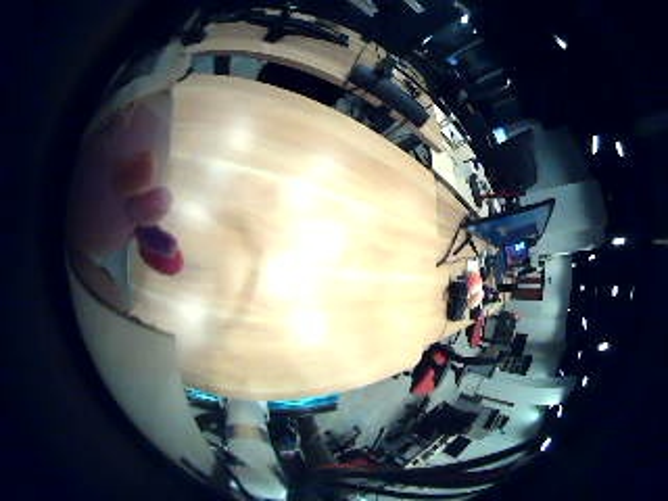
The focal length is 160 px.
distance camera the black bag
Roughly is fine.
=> 22 in
